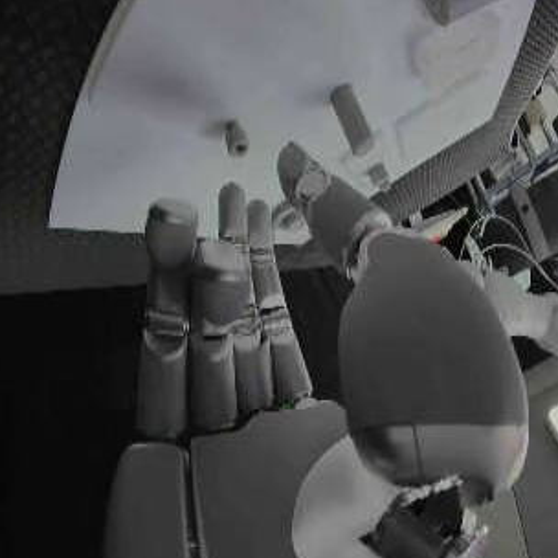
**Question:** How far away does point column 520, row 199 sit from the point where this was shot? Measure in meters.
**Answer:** The depth is 0.765 meters.

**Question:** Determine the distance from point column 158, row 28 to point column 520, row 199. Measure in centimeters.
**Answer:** 138.1 centimeters

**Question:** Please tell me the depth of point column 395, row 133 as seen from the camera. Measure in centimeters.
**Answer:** About 22.7 centimeters.

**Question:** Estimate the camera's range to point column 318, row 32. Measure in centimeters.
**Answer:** About 10.5 centimeters from the camera.

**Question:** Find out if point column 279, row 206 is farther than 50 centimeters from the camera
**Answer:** No.

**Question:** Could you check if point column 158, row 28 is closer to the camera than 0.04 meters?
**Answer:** No.

